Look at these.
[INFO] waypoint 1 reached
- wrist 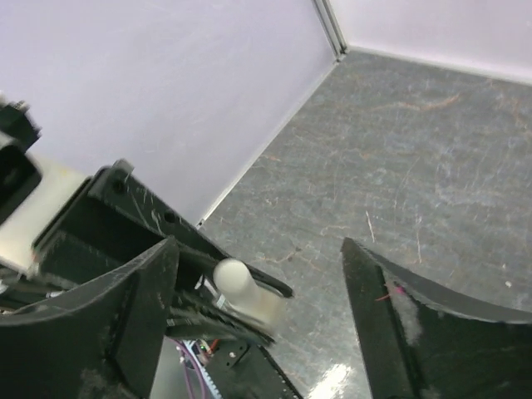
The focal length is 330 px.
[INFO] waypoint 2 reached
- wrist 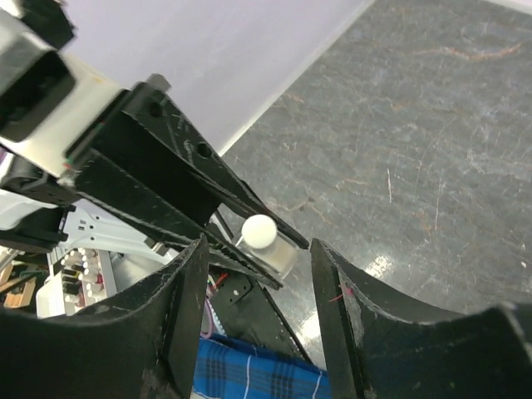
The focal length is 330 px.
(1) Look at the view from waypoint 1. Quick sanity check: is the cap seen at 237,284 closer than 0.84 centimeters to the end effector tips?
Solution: no
